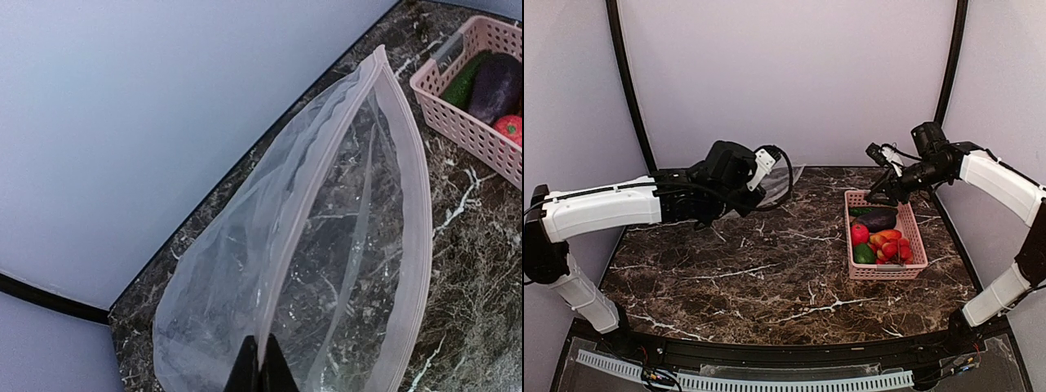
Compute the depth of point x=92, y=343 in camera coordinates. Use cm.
55.0 centimetres.
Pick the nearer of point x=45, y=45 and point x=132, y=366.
Point x=45, y=45.
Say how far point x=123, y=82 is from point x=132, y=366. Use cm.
54.8 centimetres.
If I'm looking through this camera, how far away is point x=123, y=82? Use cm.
40.6 centimetres.
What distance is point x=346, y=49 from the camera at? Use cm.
55.6 centimetres.
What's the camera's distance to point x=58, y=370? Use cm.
41.1 centimetres.
